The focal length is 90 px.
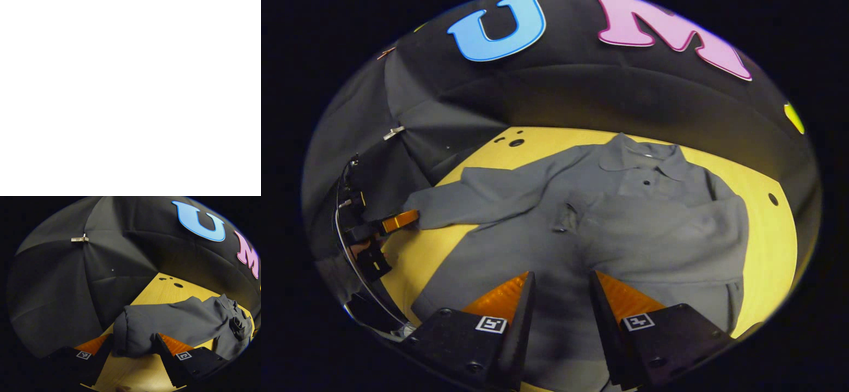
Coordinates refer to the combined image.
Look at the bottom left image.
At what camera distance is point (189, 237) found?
0.891ft

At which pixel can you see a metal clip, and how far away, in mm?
[79,239], 295 mm

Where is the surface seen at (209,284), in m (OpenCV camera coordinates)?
(0.511, -0.076, 0.390)

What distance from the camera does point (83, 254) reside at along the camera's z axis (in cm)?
36.9

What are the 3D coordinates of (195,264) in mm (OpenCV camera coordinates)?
(368, -192, 369)

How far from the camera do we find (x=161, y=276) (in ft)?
1.665

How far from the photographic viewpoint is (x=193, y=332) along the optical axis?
14.7 cm

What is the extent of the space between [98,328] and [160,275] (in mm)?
602

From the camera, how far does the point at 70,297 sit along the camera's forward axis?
1.228ft

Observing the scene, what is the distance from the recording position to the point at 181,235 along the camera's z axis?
28.6cm

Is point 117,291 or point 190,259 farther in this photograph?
point 117,291

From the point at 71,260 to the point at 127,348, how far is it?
1.494 feet

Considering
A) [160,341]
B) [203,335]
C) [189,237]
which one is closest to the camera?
[160,341]

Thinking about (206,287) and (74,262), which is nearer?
(74,262)

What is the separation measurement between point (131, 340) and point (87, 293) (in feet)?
1.396

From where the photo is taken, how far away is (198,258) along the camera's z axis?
1.079 feet

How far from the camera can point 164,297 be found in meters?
0.306

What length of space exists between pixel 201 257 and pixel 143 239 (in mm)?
343
